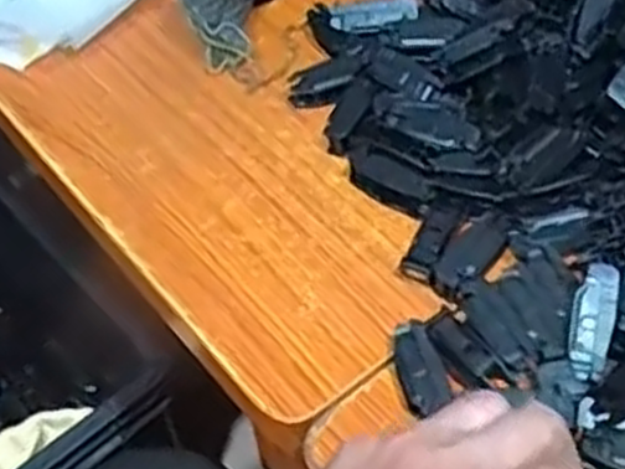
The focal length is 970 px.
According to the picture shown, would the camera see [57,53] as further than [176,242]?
Yes

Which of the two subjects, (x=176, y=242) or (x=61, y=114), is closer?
(x=176, y=242)

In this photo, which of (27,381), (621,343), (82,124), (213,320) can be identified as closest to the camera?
(621,343)

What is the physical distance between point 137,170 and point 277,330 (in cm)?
12.2

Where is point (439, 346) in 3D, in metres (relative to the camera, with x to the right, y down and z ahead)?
(0.054, 0.048, 0.414)

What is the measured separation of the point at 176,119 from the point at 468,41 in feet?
0.530

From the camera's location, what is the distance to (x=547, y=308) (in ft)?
1.393

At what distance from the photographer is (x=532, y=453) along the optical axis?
0.336 meters

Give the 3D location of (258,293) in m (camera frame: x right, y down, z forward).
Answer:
(-0.025, 0.028, 0.460)

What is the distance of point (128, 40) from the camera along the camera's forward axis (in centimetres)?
56.2

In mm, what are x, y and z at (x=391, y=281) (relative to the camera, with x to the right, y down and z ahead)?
(37, 22, 456)

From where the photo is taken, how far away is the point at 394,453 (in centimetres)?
33.5

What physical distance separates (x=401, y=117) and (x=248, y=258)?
0.109 m

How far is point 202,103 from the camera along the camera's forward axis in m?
0.531

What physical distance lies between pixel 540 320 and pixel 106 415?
41.6cm

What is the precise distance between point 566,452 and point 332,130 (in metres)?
0.217

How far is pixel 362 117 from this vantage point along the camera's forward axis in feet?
1.654

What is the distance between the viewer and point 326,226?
48.0 cm

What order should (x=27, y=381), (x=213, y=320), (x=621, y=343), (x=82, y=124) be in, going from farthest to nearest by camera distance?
(x=27, y=381) > (x=82, y=124) > (x=213, y=320) > (x=621, y=343)

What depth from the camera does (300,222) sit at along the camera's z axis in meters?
0.482

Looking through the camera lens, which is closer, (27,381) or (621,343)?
(621,343)

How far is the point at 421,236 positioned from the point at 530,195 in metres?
0.054

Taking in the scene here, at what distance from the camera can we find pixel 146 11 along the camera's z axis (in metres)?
0.573
